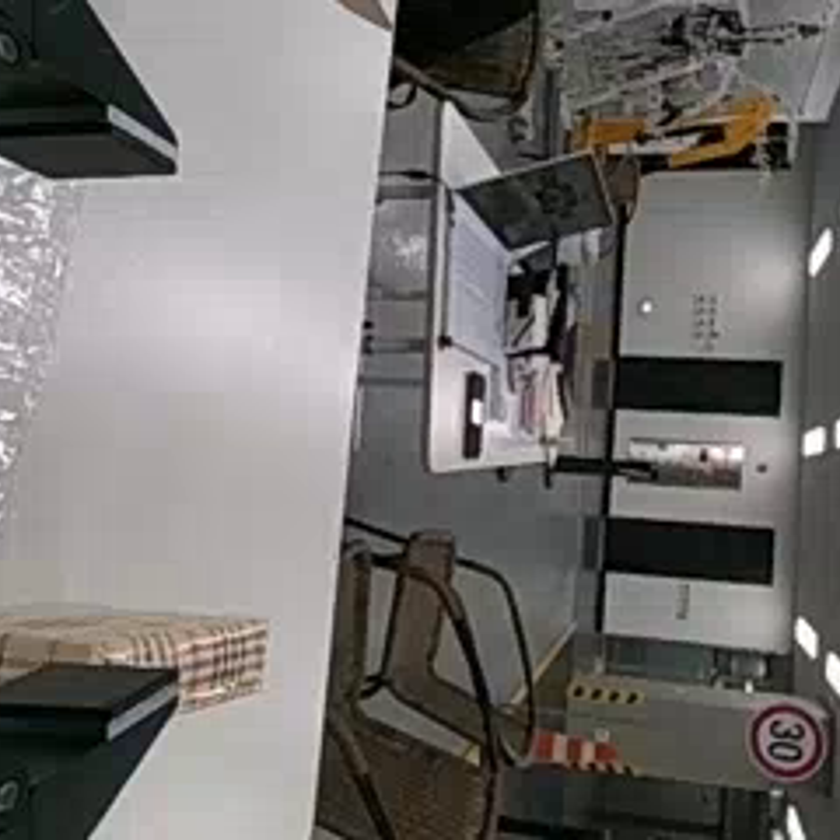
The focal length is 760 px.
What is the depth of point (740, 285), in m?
9.577
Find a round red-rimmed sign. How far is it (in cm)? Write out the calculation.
Position in the image: (789, 736)
Endpoints: (750, 743), (827, 743)
Apparent span = 827 - 750 = 77 px
True span ~ 44.1 cm
Depth = focal length * true span / apparent span = 760 * 44.1 / 77 = 435.3 cm
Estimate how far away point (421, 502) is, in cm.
350.6
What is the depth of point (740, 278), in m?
9.571
